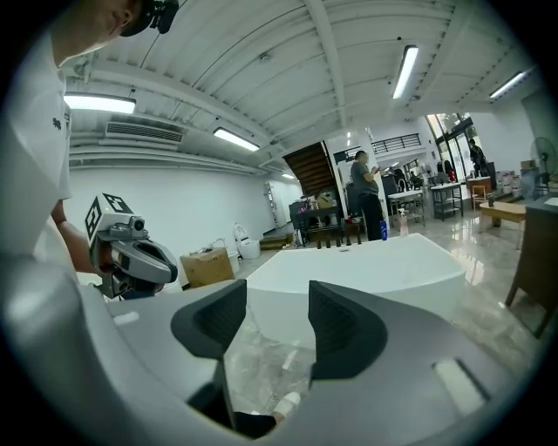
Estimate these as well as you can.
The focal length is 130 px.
[request] So how far away from us is point column 330, row 121 in this picture? Tell me briefly.
[reply] 8.9ft or so.
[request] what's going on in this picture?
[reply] a gripper camera looks out over a big white tub in a bright workshop-like room, with a person holding another gripper device on the left and someone standing in the background.
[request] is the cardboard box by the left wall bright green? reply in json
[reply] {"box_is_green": false, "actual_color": "brown"}
[request] What's the distance to the tub located at column 367, row 270 from the camera position? Tell me briefly.
[reply] Depth: 2.4ft.
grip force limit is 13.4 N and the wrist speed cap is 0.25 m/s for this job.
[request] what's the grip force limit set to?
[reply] 13.4 N
[request] Would point column 274, row 224 be farther from the viewpoint than point column 350, row 219?
[reply] Yes
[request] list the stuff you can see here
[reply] gripper jaws, a white tub, a handheld gripper device, people, a cardboard box, tables, stools, a fan and ceiling lights.
